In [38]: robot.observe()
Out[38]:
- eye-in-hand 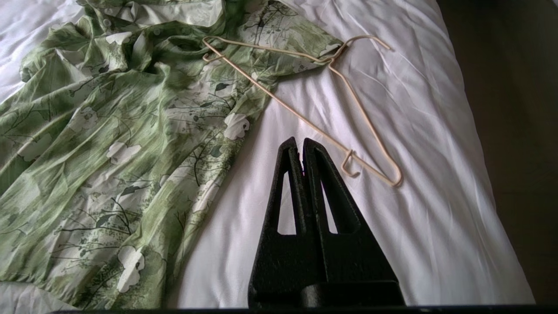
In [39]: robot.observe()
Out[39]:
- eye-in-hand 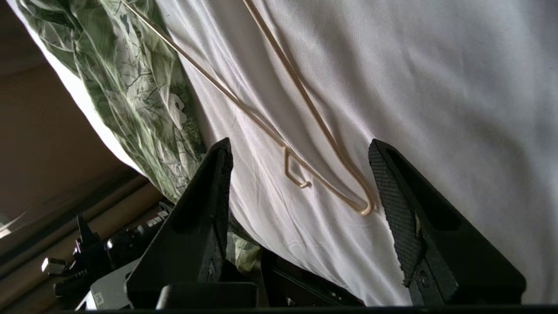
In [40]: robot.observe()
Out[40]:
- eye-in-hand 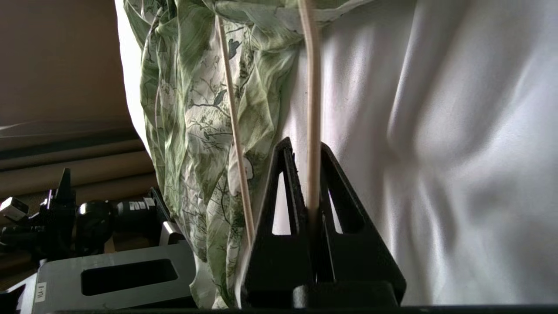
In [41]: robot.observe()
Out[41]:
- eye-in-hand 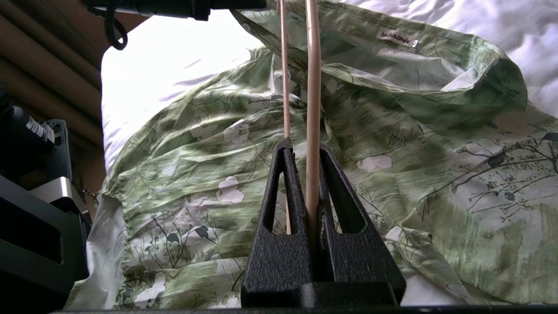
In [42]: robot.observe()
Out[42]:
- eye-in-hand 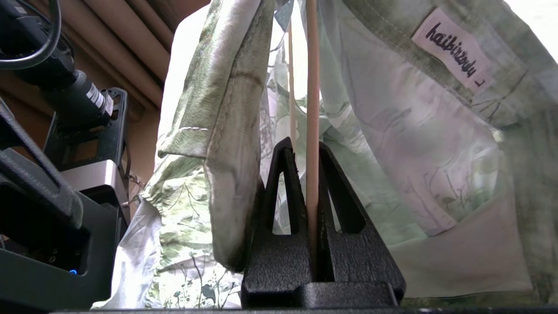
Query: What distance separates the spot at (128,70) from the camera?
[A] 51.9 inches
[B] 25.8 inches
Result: [A]
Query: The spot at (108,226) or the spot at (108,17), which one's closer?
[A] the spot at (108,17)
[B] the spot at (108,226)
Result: [B]
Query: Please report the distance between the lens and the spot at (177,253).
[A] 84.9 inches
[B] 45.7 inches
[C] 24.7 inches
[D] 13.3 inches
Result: [D]
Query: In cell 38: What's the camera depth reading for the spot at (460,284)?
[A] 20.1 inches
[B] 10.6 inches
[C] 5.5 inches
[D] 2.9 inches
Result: [B]
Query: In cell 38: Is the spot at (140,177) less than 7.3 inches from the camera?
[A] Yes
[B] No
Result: [B]
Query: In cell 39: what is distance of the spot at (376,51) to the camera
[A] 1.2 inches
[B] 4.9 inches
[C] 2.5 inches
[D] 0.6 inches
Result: [B]
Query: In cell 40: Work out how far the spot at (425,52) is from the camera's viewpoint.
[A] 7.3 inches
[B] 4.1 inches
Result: [B]
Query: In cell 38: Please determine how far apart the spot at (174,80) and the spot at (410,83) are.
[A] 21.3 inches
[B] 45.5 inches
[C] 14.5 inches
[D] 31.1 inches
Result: [C]
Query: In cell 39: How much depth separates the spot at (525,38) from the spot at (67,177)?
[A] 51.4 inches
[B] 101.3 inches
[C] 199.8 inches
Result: [A]
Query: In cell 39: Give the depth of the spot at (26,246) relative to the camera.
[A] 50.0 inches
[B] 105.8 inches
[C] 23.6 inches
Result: [A]
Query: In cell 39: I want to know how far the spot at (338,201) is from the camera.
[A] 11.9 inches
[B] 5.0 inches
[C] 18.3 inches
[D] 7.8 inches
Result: [D]
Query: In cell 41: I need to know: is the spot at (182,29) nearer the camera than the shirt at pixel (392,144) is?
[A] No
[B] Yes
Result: [A]
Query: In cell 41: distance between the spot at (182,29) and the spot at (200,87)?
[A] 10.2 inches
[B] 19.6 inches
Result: [A]
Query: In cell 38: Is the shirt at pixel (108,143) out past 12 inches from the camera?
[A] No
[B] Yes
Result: [B]
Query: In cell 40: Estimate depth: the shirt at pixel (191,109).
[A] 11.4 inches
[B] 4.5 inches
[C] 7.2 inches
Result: [A]
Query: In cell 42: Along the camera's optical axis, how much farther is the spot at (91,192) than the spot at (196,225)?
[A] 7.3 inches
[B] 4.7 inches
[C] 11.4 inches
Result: [B]
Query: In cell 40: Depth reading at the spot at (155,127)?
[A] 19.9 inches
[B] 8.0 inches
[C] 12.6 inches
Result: [A]
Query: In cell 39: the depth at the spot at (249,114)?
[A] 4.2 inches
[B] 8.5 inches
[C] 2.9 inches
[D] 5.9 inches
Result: [B]
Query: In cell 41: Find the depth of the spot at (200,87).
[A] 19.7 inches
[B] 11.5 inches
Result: [A]
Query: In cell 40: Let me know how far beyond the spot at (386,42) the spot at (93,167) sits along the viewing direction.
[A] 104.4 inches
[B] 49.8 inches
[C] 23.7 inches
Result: [B]
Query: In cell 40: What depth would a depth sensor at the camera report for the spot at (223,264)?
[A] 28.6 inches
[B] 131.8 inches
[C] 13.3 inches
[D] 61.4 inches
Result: [C]
